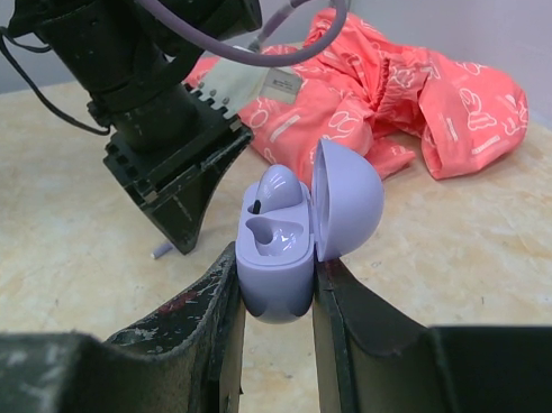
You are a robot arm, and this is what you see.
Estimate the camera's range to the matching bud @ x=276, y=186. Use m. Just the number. 0.127
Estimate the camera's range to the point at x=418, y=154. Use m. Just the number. 0.525
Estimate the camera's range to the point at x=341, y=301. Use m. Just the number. 0.095
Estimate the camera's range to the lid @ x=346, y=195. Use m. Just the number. 0.107
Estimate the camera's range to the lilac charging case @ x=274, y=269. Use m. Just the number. 0.107
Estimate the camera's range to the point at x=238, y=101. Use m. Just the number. 0.325
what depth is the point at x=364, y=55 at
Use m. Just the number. 0.528
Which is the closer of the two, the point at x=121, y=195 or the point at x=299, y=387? point at x=299, y=387
